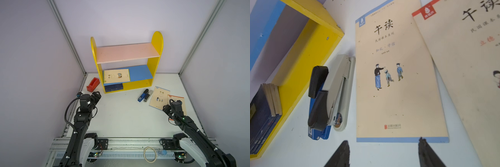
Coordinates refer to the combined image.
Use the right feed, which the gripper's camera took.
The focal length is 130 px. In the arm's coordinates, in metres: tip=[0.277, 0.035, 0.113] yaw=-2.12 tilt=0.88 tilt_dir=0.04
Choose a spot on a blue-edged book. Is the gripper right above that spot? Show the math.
Blue-edged book: at (400, 101)
Where the gripper would land: (425, 129)
Gap right in the image ≈ -0.037 m
Gap up in the image ≈ 0.037 m
Image right, in the arm's axes = (cos(yaw), sin(yaw)) = (cos(-2.12), sin(-2.12)) = (-0.522, -0.853)
Image up, in the arm's axes = (-sin(yaw), cos(yaw)) = (0.853, -0.522)
Move = gap right × image right + gap up × image up = -0.037 × (-0.522, -0.853) + 0.037 × (0.853, -0.522) = (0.051, 0.012) m
Goal = tip + move = (0.277, 0.035) + (0.051, 0.012) = (0.328, 0.047) m
Length of the move = √(0.051² + 0.012²) = 0.052 m
Lined up (within 0.02 m)? 0.052 ≥ 0.02, so no
